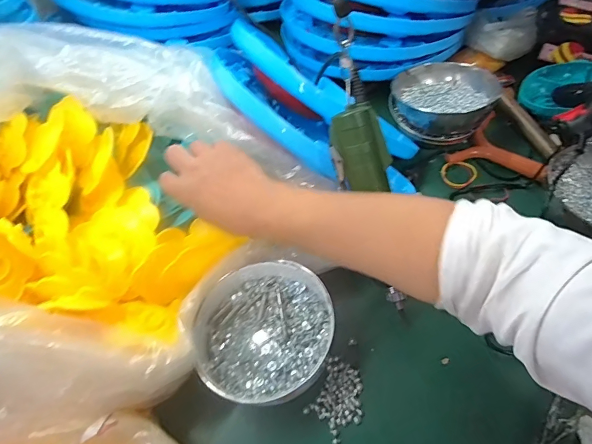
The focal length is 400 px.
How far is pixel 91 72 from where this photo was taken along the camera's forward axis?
43.7cm

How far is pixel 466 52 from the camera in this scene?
25.16 inches

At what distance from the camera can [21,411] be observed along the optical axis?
354 millimetres

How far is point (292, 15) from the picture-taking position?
2.208ft

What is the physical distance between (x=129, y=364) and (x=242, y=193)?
0.570 feet

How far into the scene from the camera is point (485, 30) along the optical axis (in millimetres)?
599

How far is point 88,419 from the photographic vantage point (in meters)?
0.363

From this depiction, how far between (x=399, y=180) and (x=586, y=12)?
426 millimetres

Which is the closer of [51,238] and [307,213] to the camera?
[307,213]

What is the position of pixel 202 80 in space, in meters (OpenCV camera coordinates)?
(-0.103, -0.162, 0.463)

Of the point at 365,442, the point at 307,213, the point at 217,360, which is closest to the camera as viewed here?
the point at 307,213

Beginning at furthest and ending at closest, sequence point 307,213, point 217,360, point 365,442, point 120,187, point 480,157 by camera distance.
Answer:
1. point 480,157
2. point 120,187
3. point 217,360
4. point 365,442
5. point 307,213

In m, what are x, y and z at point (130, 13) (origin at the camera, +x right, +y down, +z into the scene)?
(-0.251, -0.324, 0.639)

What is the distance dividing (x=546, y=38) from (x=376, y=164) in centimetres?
46.8

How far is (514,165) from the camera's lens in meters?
0.538

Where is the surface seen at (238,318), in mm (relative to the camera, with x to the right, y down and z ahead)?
(-61, 107, 466)

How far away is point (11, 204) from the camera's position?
1.619 feet

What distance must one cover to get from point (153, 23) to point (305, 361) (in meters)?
0.558

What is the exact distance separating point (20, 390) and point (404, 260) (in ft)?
1.051

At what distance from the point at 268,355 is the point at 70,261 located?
226 mm

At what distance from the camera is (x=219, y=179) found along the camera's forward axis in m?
0.376

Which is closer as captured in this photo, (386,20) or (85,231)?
(85,231)

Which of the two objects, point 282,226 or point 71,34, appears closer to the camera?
point 282,226
